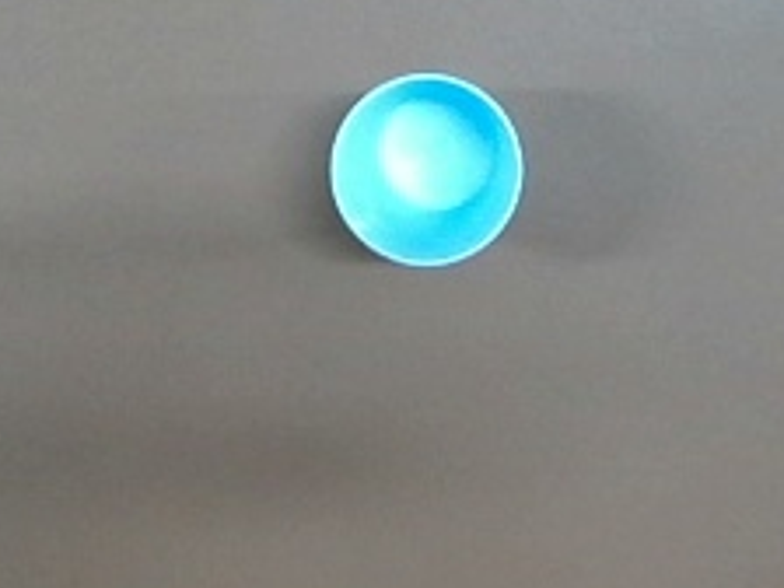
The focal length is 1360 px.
Grasp planning: width of the duller blue cup at column 428, row 162?
8.4 cm.
Estimate depth: the duller blue cup at column 428, row 162.
60.4 cm.
